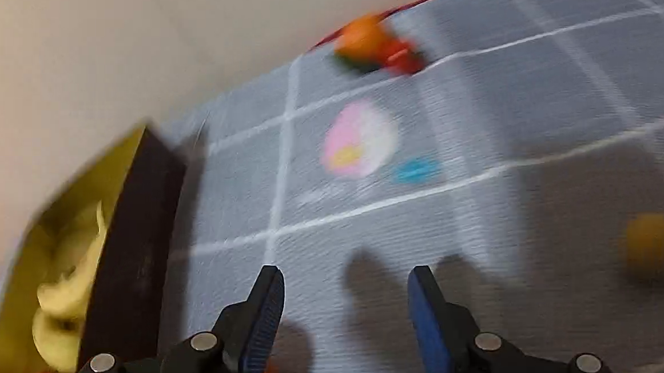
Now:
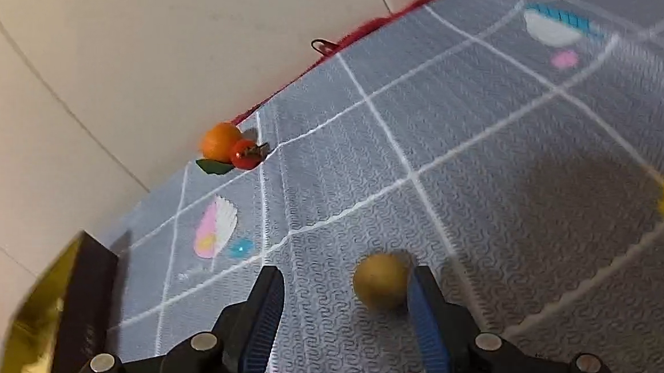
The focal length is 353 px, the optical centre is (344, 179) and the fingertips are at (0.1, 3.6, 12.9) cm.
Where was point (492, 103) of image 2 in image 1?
out of view
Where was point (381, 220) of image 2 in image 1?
[617, 173]
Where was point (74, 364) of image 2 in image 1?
[121, 304]
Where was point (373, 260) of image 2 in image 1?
[645, 219]
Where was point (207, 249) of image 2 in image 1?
[349, 167]
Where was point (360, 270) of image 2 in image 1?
[631, 228]
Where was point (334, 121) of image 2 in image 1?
[517, 47]
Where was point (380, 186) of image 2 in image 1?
[605, 133]
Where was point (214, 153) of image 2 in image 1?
[359, 48]
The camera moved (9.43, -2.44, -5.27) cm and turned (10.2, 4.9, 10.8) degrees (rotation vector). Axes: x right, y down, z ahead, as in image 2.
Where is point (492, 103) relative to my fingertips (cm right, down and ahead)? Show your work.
Same point in image 1: out of view, so can't triangulate
Depth ≈ 20.7 cm
Right of the camera ≈ 9.4 cm
Down from the camera ≈ -4.9 cm
From the fingertips = (right, down, depth) - fingertips = (9.4, -4.9, 20.7) - (0.1, 3.6, 12.9) = (9.3, -8.5, 7.8) cm
If I closed now, would that point be between the fingertips? no
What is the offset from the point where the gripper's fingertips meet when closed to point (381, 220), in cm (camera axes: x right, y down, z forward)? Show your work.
Same point in image 1: (617, 173)
Lens distortion: too large to triangulate
Depth ≈ 19.1 cm
Right of the camera = (x - centre x) · depth / focal length = (381 - 344) · 19.1 / 353 = 2.0 cm
Down from the camera = (y - centre y) · depth / focal length = (220 - 179) · 19.1 / 353 = 2.2 cm
From the fingertips = (right, down, depth) - fingertips = (2.0, 2.2, 19.1) - (0.1, 3.6, 12.9) = (1.9, -1.4, 6.2) cm
If I closed now, would that point be between the fingertips? no
